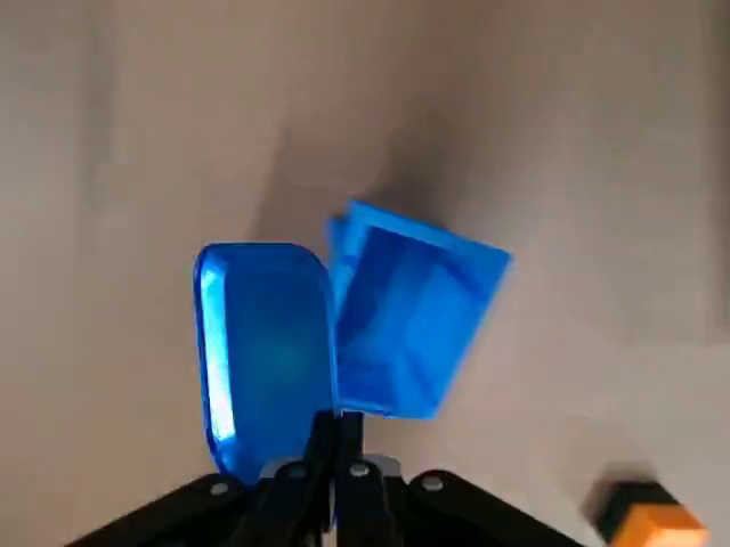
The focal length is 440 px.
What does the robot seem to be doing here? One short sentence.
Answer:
The gripper seems to be handling a shiny item at the edge of a similar-coloured open container.
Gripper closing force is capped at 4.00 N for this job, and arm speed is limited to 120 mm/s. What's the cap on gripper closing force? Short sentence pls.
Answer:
The gripper closing force is capped at 4.00 N.
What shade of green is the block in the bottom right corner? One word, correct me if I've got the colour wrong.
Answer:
Orange
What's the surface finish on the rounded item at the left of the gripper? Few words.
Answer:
glossy, with a bright reflected streak
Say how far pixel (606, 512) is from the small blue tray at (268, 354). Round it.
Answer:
55 cm
